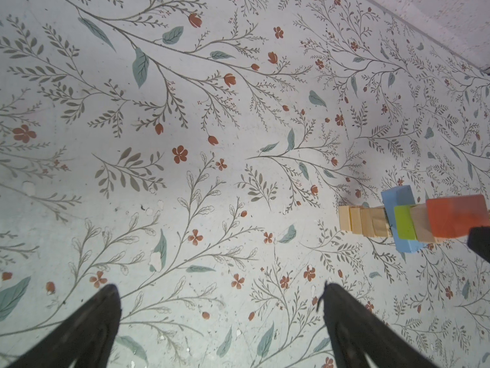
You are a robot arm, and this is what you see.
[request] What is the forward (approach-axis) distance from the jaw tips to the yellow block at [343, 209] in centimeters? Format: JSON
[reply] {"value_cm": 16.7}
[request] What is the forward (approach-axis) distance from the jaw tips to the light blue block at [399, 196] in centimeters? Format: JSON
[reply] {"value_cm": 12.6}
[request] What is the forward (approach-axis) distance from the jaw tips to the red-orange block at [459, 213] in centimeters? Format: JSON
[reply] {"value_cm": 7.8}
